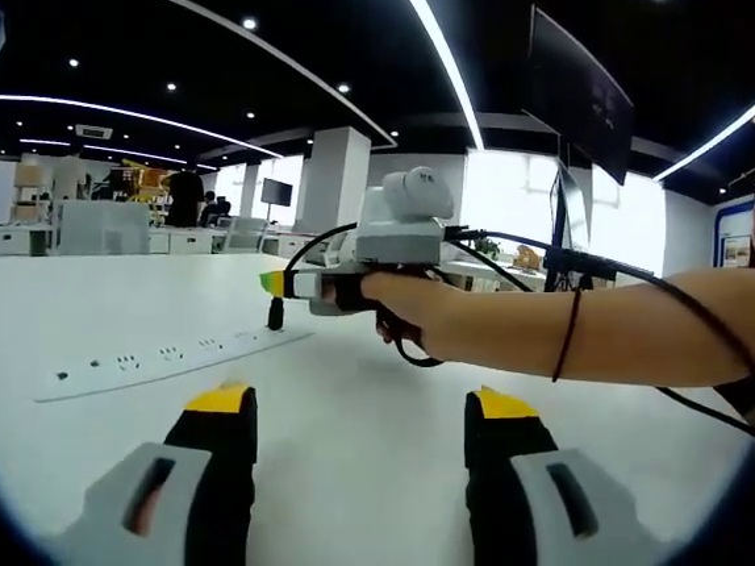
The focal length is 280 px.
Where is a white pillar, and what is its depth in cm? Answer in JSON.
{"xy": [338, 165], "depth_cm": 409.2}
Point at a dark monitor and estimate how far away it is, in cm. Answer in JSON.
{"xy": [276, 194], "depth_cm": 394.3}
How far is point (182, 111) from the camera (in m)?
3.716
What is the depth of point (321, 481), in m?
0.102
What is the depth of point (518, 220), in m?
3.781
